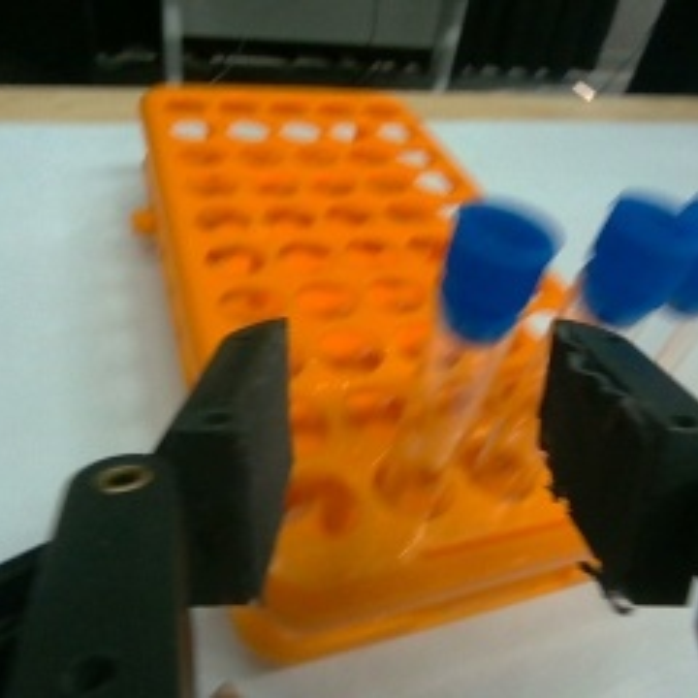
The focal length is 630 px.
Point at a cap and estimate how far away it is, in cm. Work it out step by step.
Location: (644, 251)
Opposite edges: (598, 242), (672, 288)
Apparent span = sqrt((672 - 598)^2 + (288 - 242)^2) = 87 px
True span ≈ 1.4 cm
Distance from the camera = focal length * true span / apparent span = 630 * 1.4 / 87 = 10.1 cm
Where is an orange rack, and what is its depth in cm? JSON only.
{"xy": [306, 184], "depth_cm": 23.7}
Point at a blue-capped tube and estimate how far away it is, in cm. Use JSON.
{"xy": [507, 239], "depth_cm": 8.8}
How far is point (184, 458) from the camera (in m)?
0.07
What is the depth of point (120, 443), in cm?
19.7
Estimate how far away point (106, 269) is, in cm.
25.8
